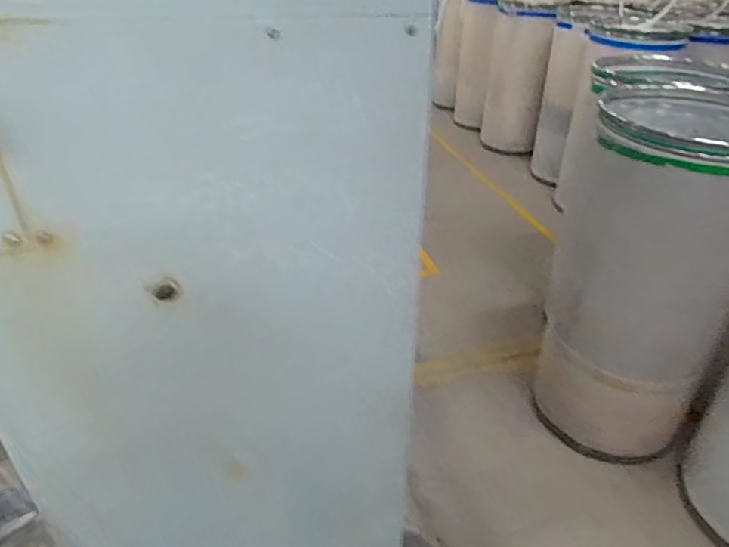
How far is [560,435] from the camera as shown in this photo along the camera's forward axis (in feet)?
5.909

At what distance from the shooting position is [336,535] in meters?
1.123

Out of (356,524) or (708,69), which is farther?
(708,69)

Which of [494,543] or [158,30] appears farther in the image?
[494,543]

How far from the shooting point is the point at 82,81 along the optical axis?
1.899 ft

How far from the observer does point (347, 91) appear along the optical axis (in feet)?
2.084

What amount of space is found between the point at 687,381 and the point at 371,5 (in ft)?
4.677

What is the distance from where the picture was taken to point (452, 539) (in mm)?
1549

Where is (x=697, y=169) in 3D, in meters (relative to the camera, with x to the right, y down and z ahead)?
(0.773, -0.241, 1.213)

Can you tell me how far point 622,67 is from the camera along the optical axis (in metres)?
2.071

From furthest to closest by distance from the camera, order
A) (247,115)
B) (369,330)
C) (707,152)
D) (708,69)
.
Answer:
1. (708,69)
2. (707,152)
3. (369,330)
4. (247,115)

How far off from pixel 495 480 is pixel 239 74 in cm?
136.4

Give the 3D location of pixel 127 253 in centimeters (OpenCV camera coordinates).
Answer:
(-30.2, -2.6, 69.7)

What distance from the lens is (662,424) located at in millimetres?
1591

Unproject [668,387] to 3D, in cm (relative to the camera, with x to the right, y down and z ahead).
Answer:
(88.3, 33.2, 152.7)

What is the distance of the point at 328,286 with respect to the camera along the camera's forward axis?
0.784m

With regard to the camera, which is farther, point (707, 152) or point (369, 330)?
point (707, 152)

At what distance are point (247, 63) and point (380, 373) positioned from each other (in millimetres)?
525

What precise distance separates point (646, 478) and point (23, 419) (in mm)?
1700

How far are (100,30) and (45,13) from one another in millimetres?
48

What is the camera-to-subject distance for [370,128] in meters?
0.666

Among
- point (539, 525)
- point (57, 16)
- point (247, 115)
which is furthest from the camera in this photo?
point (539, 525)

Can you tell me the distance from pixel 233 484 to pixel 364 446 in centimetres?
24.1
